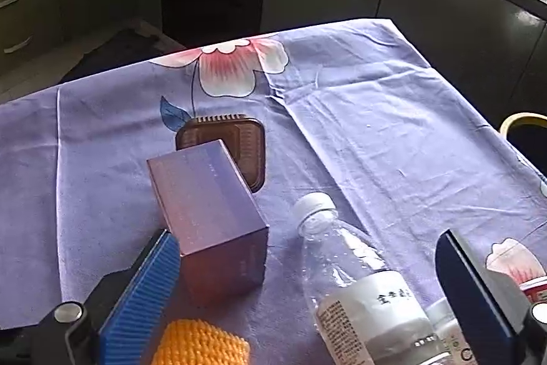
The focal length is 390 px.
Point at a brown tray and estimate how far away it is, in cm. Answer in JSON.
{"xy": [235, 134], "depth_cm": 29.2}
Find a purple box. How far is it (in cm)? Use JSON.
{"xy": [210, 220], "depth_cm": 20.8}
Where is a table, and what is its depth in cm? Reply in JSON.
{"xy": [72, 164], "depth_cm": 30.5}
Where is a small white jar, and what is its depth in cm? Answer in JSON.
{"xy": [459, 359], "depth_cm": 20.0}
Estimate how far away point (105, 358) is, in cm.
6.5
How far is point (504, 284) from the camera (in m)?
0.08
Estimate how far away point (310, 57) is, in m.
0.47
